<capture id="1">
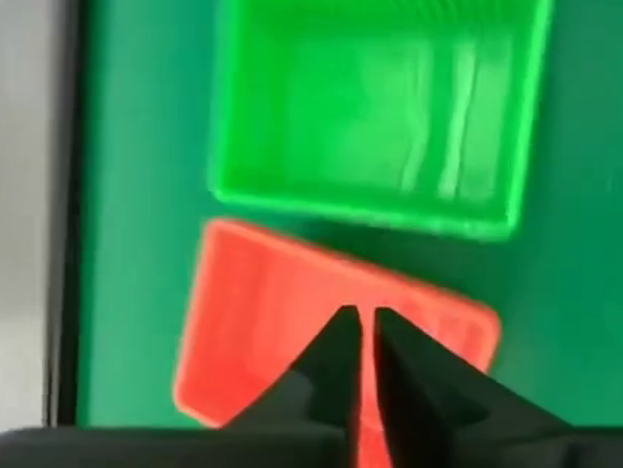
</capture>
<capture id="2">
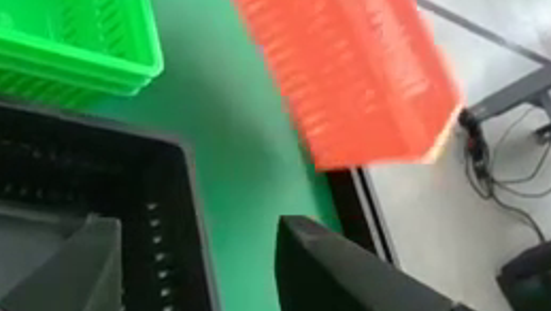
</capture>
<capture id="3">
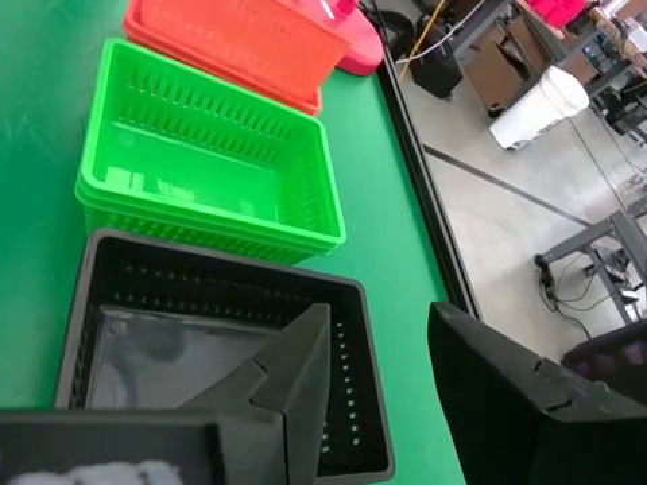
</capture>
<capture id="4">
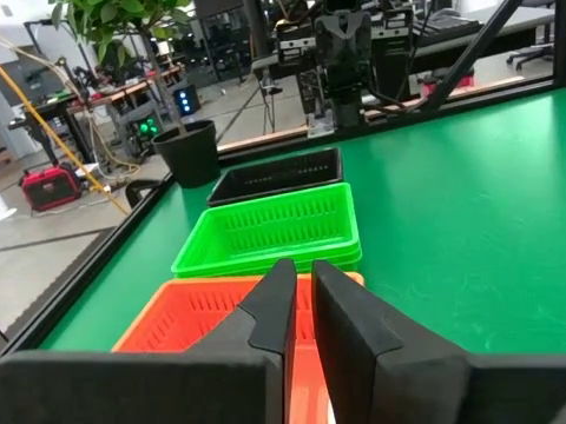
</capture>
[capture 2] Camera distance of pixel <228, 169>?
15.0 inches
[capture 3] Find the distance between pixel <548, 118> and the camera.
113.5 inches
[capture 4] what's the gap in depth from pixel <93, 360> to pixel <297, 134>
28.5 inches
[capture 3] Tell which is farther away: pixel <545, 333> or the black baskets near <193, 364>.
pixel <545, 333>
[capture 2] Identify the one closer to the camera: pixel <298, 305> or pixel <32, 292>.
pixel <32, 292>
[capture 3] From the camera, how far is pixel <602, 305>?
103.2 inches
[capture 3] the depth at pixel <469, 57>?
134.9 inches
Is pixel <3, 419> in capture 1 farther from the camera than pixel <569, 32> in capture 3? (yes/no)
no
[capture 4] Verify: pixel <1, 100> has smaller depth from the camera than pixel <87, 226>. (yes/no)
no
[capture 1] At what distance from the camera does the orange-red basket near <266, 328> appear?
11.9 inches
